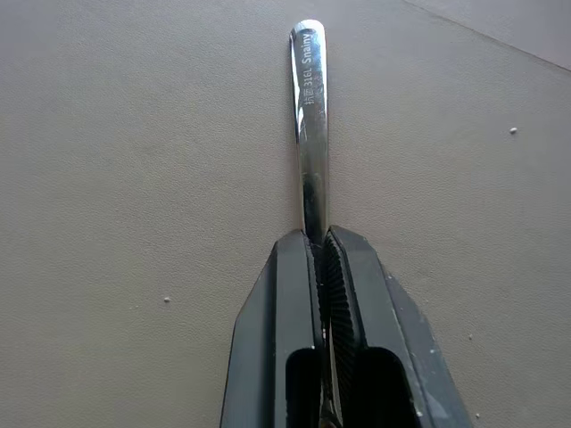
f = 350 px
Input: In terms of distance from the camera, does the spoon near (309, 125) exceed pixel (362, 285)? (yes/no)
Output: Yes
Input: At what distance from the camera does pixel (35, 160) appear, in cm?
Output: Approximately 11 centimeters
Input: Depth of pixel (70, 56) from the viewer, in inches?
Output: Approximately 5 inches
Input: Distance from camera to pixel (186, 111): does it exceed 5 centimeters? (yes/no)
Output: Yes
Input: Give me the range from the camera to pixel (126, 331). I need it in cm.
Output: Approximately 10 centimeters
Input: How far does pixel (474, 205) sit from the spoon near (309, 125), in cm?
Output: Approximately 6 centimeters
